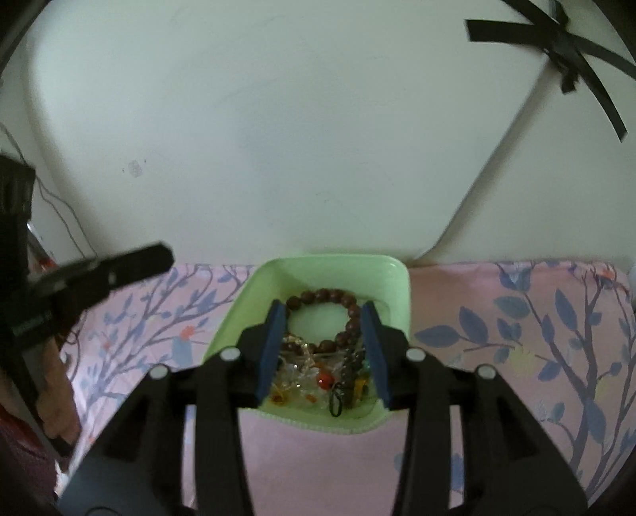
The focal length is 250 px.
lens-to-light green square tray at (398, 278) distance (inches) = 8.8
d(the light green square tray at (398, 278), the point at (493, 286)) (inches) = 4.6
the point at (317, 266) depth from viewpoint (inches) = 10.9
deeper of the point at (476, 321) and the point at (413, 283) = point at (413, 283)
